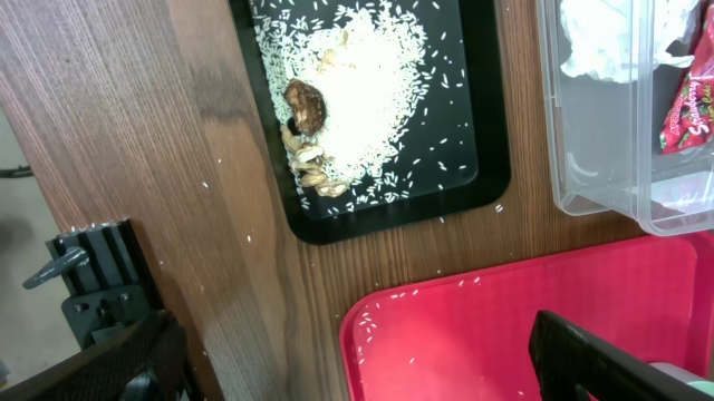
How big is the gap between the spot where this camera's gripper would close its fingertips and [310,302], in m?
0.274

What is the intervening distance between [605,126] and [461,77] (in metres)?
0.148

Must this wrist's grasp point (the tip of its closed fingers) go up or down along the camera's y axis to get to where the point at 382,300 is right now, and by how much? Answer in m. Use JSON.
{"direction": "down", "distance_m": 0.065}

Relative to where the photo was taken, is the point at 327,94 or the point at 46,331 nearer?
the point at 327,94

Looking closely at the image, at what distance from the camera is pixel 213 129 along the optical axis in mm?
309

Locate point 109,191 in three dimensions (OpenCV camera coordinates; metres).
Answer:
(-0.215, -0.009, 0.311)

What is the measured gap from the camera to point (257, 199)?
32.8 centimetres

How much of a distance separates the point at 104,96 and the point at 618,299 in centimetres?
54.6

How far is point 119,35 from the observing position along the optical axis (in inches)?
11.20

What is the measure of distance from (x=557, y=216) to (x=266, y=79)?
0.310 metres

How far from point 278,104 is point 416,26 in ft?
0.439

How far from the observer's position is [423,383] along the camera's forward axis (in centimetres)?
39.2

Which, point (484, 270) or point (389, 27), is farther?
point (484, 270)

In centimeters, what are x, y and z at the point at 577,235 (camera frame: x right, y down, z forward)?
(22.9, 3.5, 37.5)

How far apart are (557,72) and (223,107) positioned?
0.976ft

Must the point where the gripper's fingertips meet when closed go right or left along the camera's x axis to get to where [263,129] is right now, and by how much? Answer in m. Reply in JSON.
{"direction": "left", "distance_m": 0.077}

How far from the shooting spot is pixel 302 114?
0.296 m

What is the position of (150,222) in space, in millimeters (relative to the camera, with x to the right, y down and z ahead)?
(-186, 18, 321)

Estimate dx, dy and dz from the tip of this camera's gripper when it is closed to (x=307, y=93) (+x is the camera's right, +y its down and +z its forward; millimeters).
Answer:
(-40, -123, 201)

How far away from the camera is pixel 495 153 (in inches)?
12.80

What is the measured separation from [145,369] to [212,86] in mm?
269

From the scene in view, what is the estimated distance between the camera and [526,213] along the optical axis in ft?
1.185

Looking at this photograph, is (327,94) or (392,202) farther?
(392,202)

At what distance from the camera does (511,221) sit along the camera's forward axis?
0.362 m

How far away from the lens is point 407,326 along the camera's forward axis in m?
0.373
